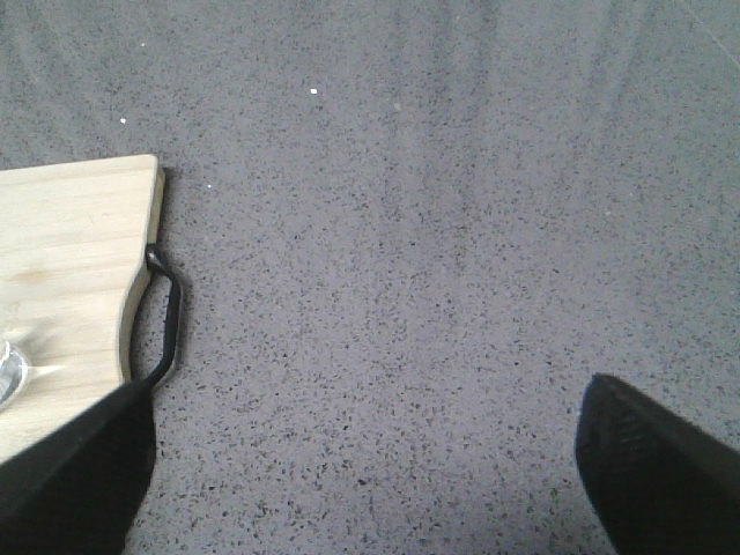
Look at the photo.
Operator: I want to know how far pixel (x=342, y=171) is from the camera. [metres] No need to be exact. Tell me briefly.
Robot: Close to 0.41 meters.
Operator: Do you think pixel (x=44, y=230) or pixel (x=658, y=110) is closer to the camera? Answer in a sentence.
Robot: That would be pixel (x=44, y=230).
Operator: Estimate the camera's range to pixel (x=582, y=278). [metres] No need to be exact. Answer in a sentence.
Robot: Pixel (x=582, y=278) sits about 0.35 meters away.
Operator: What depth does the camera see pixel (x=235, y=54) at? [metres] No need to be exact. Tell me briefly.
Robot: Approximately 0.51 meters.
Operator: Tell me the distance from the viewpoint to pixel (x=294, y=152). [metres] No need to be exact. Answer in a sentence.
Robot: That's 0.43 meters.
Operator: What's the depth to pixel (x=501, y=450)? [metres] No need to be exact. Tell me briefly.
Robot: About 0.28 meters.
Operator: Estimate the true distance between pixel (x=235, y=54) and pixel (x=294, y=152). [metres] No need to be exact. Answer in a sentence.
Robot: It's about 0.15 meters.
